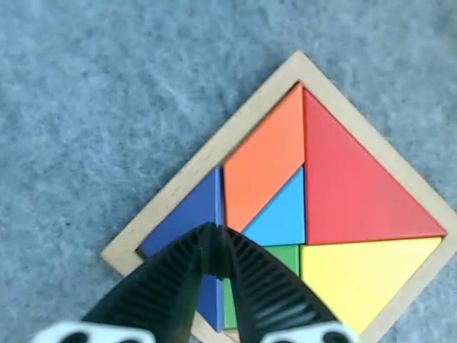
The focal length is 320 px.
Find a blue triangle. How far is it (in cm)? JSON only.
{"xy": [278, 225], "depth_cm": 13.8}
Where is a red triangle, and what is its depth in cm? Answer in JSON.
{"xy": [355, 201], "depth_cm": 14.3}
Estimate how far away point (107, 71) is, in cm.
13.6
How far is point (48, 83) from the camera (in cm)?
13.3
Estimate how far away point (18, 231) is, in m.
0.133
